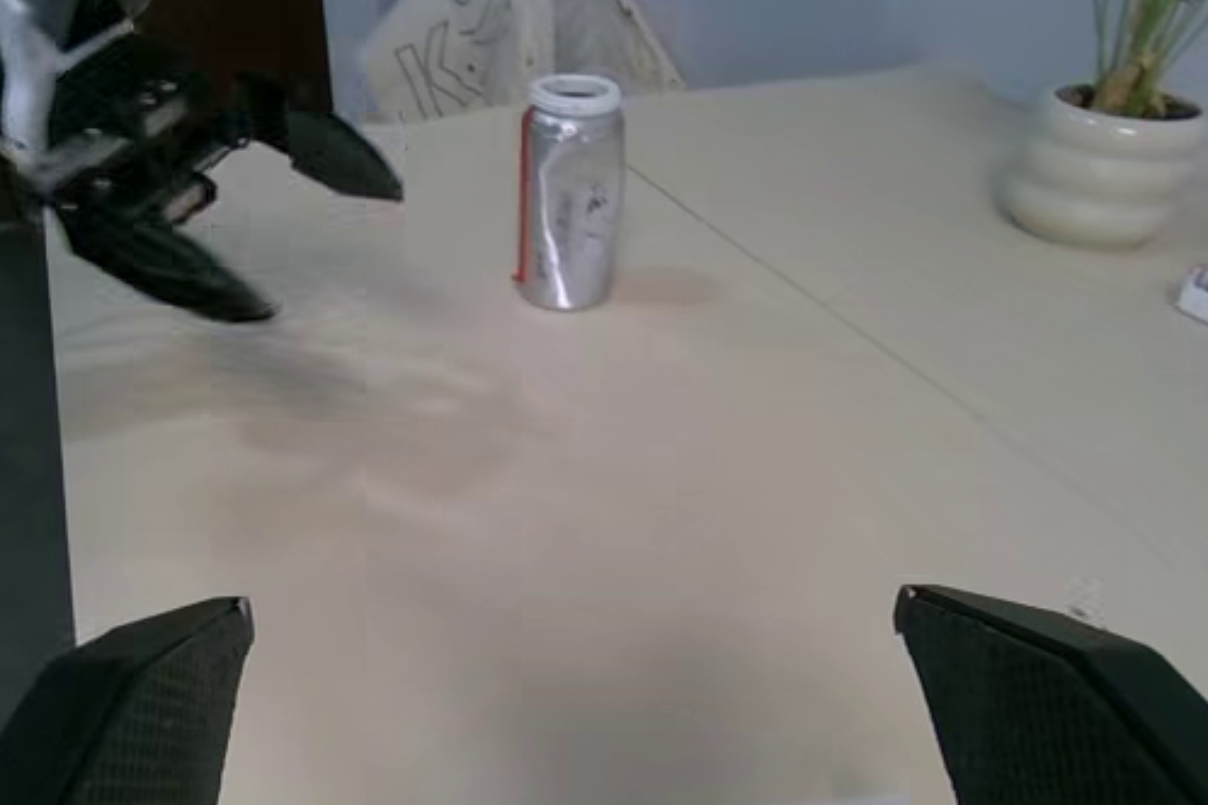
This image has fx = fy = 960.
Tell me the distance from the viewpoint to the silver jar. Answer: 45.1 centimetres
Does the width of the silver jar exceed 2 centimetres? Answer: yes
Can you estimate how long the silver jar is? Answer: 11.2 centimetres
